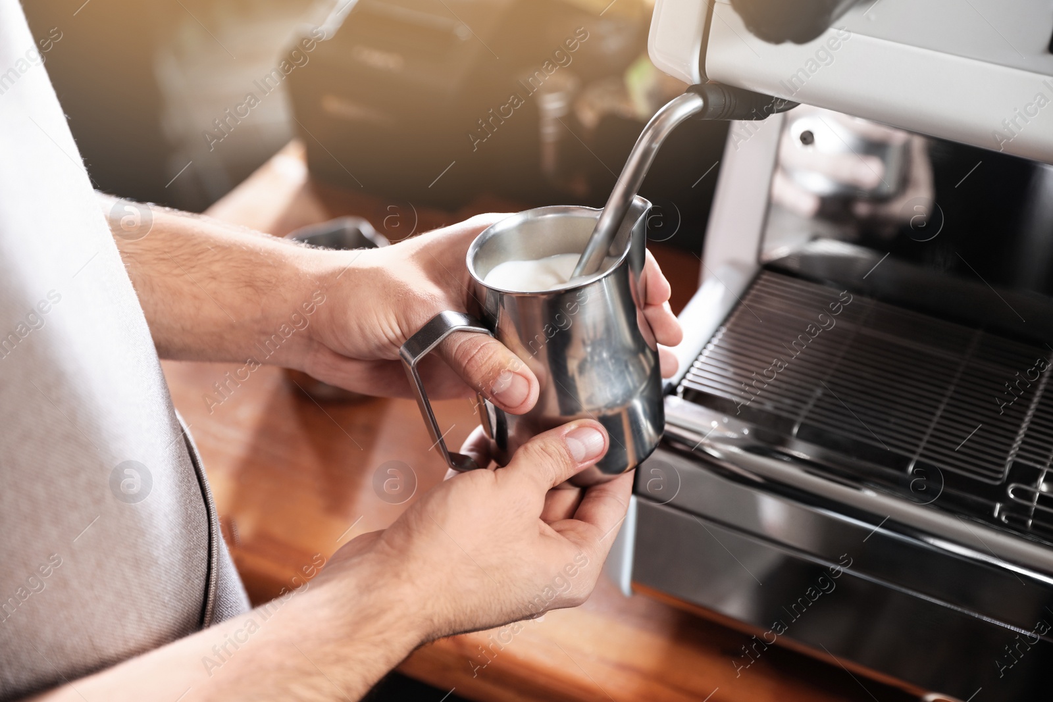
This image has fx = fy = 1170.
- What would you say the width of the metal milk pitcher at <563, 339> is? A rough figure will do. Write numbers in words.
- one hundred two millimetres
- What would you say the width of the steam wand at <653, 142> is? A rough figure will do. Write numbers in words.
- ten millimetres
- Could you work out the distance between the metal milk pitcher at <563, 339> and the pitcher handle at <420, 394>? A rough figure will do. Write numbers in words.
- seventy-one millimetres
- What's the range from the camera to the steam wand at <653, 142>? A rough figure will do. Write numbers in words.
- four hundred sixty-four millimetres
